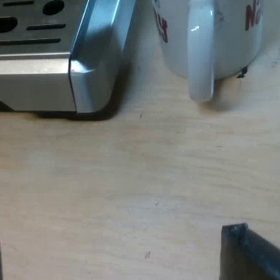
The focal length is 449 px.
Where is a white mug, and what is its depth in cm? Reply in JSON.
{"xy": [211, 18], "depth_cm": 28.6}
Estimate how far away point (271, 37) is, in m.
0.372
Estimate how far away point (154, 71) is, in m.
0.384
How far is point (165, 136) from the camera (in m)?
0.344
